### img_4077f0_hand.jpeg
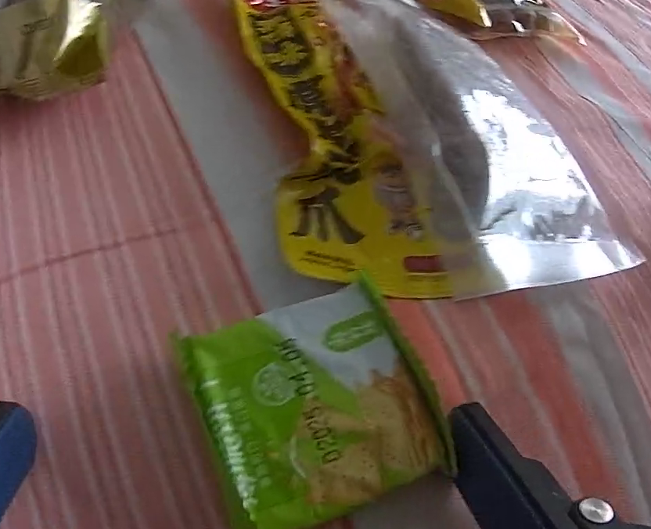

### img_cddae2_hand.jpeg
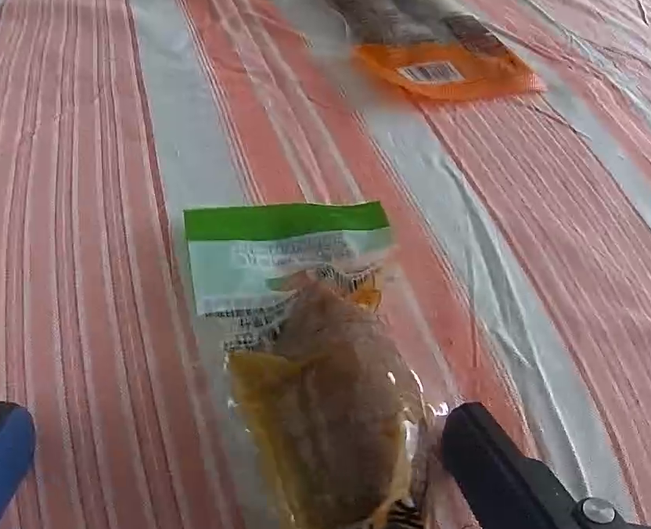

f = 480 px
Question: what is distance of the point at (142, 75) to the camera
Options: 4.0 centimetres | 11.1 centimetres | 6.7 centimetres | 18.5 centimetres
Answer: 18.5 centimetres

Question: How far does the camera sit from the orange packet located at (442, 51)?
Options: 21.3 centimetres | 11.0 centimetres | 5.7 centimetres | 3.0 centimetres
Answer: 21.3 centimetres

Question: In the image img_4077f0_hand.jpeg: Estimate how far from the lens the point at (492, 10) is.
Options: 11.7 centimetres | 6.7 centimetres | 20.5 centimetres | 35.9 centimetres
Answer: 20.5 centimetres

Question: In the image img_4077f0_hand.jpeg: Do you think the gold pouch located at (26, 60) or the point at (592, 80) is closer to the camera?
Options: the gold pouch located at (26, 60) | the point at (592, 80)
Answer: the gold pouch located at (26, 60)

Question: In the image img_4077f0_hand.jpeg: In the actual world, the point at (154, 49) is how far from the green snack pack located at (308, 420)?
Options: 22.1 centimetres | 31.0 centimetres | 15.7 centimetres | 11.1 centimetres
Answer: 15.7 centimetres

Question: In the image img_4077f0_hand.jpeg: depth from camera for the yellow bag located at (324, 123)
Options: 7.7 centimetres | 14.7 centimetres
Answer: 14.7 centimetres

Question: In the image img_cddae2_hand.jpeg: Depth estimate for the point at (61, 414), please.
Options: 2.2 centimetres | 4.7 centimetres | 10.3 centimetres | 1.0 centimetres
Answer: 10.3 centimetres

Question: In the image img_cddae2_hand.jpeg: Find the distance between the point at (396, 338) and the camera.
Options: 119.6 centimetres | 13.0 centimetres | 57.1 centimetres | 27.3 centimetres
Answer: 13.0 centimetres

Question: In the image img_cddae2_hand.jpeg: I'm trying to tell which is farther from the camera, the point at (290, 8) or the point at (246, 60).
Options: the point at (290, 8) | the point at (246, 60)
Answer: the point at (290, 8)

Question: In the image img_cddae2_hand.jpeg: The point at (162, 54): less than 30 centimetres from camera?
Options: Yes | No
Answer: Yes

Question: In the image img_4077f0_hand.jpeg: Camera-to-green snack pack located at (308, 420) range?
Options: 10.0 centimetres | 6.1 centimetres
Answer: 10.0 centimetres

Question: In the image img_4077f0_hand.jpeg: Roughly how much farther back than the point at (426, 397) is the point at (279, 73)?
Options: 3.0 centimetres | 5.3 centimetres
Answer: 5.3 centimetres

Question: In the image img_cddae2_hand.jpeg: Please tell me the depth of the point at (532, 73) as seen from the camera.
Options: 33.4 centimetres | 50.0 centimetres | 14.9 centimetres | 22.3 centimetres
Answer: 22.3 centimetres

